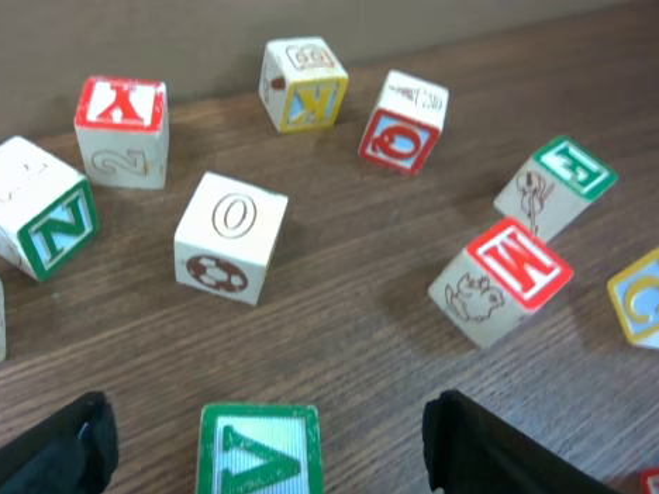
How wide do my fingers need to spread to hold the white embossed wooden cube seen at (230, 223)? 3.1 cm.
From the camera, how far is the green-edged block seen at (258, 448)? 10.9 cm.
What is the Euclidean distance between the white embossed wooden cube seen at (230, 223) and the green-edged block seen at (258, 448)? 6.9 cm.
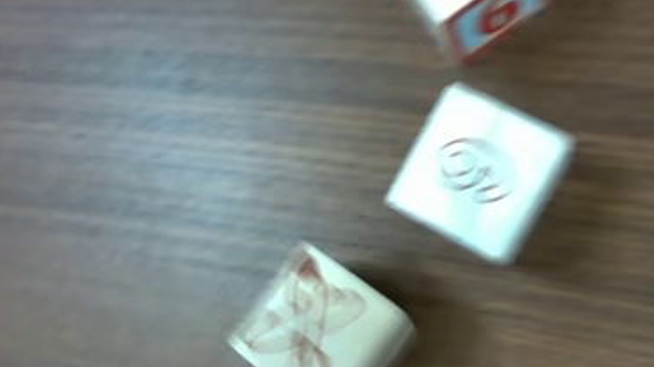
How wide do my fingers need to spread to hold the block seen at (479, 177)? 3.1 cm.
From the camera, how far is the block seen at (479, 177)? 12.4 cm.
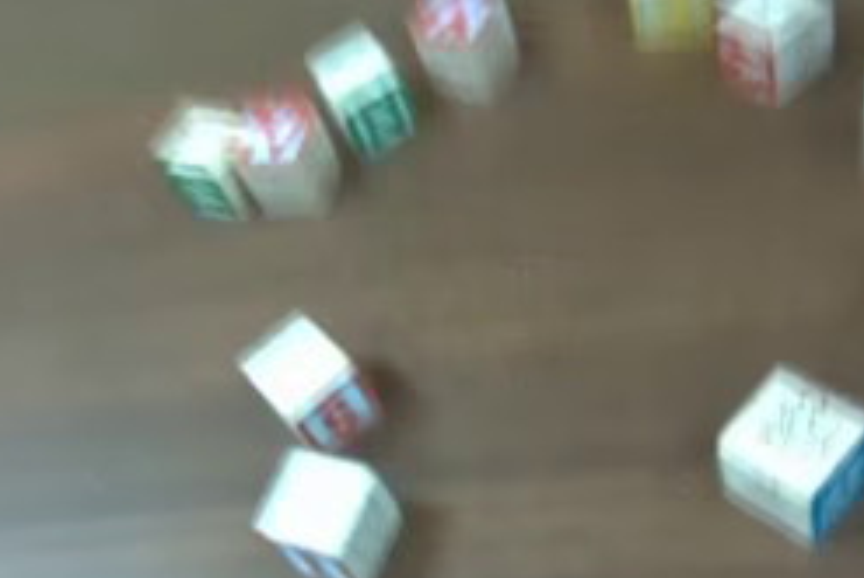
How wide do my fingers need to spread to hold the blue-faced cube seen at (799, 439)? 4.0 cm.
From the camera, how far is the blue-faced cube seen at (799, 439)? 30.9 cm.
